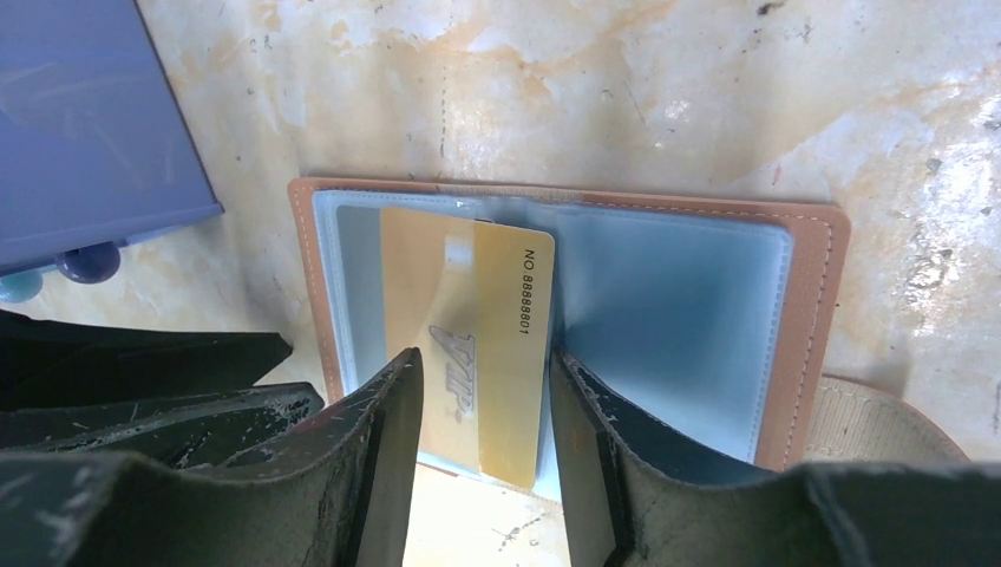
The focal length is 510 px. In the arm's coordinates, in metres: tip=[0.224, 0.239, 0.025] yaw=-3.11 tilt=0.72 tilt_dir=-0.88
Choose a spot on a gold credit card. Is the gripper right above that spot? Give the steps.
Gold credit card: pixel (466, 284)
Where the gripper would land: (491, 354)
Gap right in the picture ≈ -0.007 m
Gap up in the picture ≈ 0.021 m
Picture right, in the arm's axes = (cos(yaw), sin(yaw)) = (cos(-3.11), sin(-3.11)) = (-1.000, -0.032)
Picture up, in the arm's axes = (-sin(yaw), cos(yaw)) = (0.032, -1.000)
Move = gap right × picture right + gap up × picture up = -0.007 × (-1.000, -0.032) + 0.021 × (0.032, -1.000) = (0.008, -0.021) m
New position = tip + move = (0.224, 0.239) + (0.008, -0.021) = (0.232, 0.218) m
Distance to move = √(0.008² + (-0.021)²) = 0.022 m
Lined up (within 0.02 m)? 0.022 ≥ 0.02, so no
